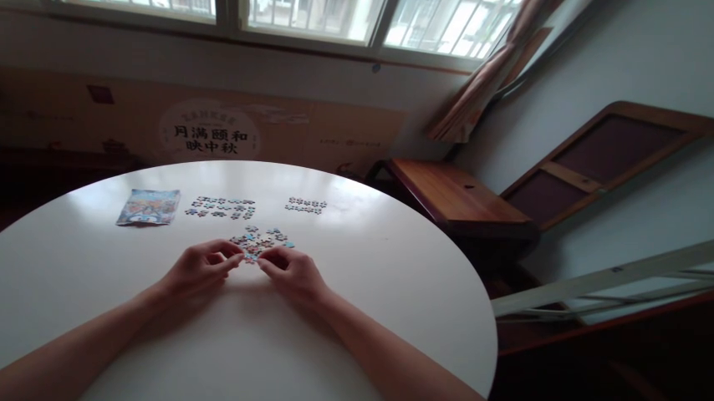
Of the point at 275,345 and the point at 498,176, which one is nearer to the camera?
the point at 275,345

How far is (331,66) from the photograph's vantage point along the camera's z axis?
140.8cm

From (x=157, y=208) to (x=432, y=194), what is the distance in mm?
1139

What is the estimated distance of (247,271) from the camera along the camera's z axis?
36.5 cm

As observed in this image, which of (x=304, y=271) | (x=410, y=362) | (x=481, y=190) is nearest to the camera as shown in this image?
(x=410, y=362)

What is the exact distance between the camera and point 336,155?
1.718 metres

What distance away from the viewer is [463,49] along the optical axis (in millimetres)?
1944

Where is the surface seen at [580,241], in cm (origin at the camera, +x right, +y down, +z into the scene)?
(85.0, 23.2, 127.9)

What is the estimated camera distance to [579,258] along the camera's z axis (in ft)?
4.161

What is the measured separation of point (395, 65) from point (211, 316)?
1621 millimetres

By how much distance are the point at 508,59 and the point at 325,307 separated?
1725 millimetres

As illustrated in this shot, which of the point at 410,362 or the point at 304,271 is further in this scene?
the point at 304,271

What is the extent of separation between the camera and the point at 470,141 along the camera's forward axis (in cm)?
177.3

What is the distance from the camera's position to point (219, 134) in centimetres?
140.2

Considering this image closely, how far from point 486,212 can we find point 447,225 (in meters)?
0.224

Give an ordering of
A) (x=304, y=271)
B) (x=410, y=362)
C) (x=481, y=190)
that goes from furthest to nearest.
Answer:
1. (x=481, y=190)
2. (x=304, y=271)
3. (x=410, y=362)

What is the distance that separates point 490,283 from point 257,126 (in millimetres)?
1598

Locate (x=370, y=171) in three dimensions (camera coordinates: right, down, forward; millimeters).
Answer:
(73, -238, 1832)

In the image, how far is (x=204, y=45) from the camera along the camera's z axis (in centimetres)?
120.1

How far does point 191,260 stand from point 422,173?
1402mm

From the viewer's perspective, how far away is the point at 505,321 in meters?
1.348

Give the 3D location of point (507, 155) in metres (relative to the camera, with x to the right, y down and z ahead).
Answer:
(0.705, -0.276, 1.592)
